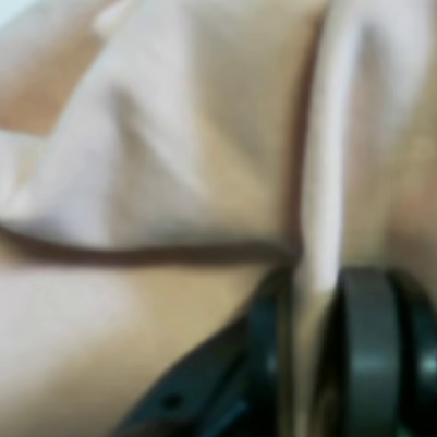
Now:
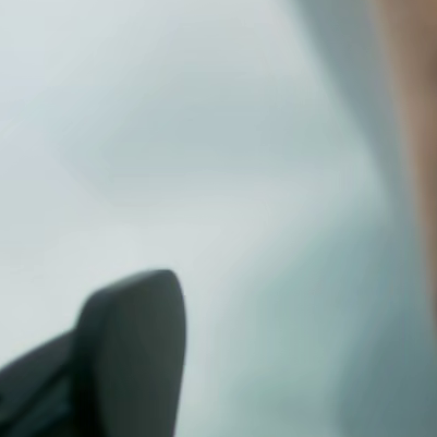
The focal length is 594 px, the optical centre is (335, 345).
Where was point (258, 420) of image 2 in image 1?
out of view
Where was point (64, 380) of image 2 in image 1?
on the gripper
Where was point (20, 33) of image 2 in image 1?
out of view
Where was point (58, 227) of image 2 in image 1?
out of view
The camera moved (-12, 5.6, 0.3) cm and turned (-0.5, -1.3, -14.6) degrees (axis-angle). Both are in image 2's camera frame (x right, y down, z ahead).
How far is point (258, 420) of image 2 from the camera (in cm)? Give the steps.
Same point in image 1: out of view, so can't triangulate
Depth ≈ 13.2 cm
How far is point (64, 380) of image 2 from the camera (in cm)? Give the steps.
Same point in image 1: it moves with the camera, so can't triangulate
Depth ≈ 7.9 cm
